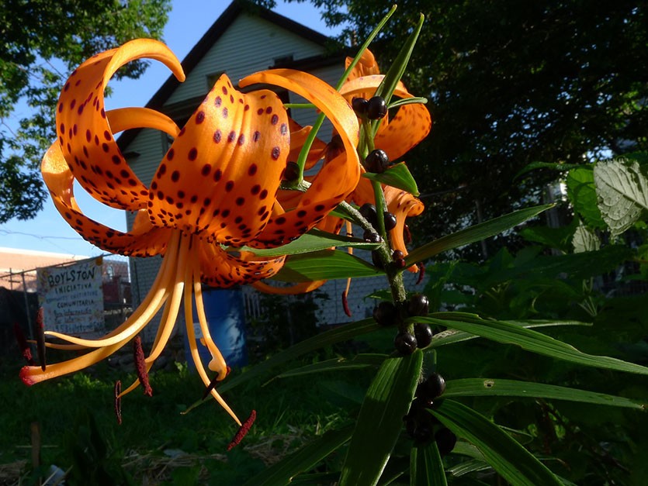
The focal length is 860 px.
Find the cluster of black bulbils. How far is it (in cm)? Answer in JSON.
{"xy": [426, 419], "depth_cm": 26.4}
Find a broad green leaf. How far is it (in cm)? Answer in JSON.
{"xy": [295, 353], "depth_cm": 27.0}
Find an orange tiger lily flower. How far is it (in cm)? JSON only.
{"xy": [188, 191], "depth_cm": 26.3}
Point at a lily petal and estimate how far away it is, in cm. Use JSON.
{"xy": [330, 171], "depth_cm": 26.0}
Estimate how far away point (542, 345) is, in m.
0.235
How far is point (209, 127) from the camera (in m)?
0.247
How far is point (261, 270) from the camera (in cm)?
32.3
